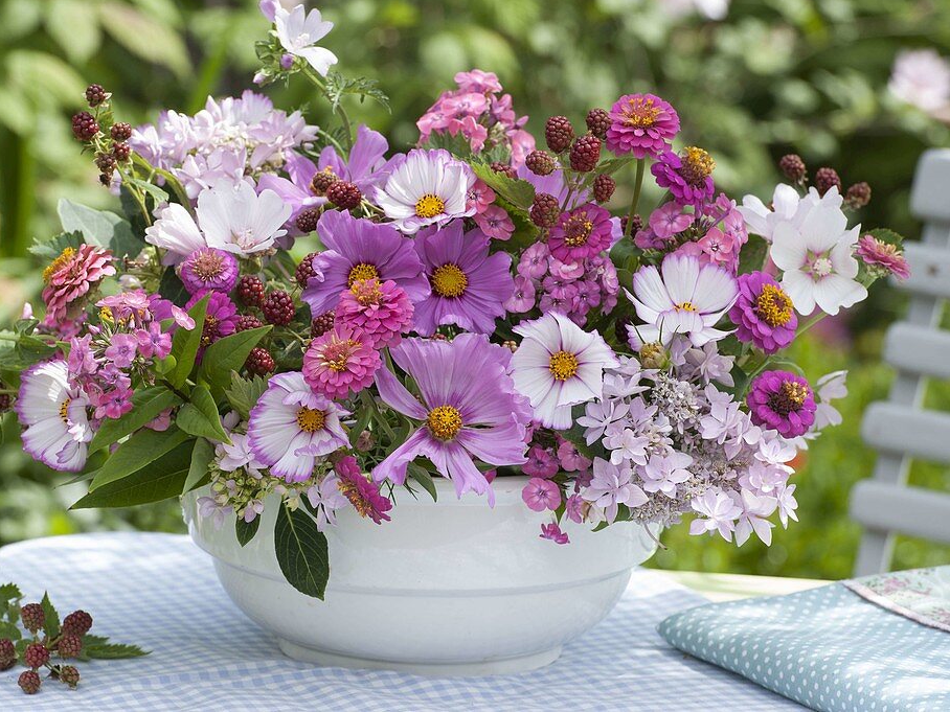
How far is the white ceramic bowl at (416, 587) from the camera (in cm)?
182.0
